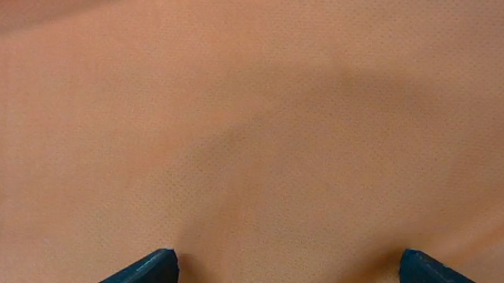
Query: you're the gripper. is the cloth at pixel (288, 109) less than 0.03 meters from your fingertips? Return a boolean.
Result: false
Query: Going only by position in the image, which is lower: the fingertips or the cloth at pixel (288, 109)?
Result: the fingertips
